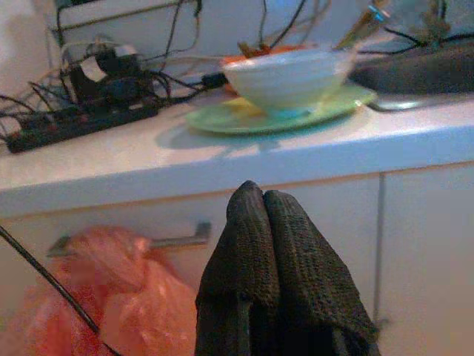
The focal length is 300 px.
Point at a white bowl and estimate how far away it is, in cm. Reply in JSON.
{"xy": [286, 83], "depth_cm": 29.5}
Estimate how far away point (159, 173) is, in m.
0.302
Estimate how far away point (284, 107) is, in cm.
32.7
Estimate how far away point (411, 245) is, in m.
0.334
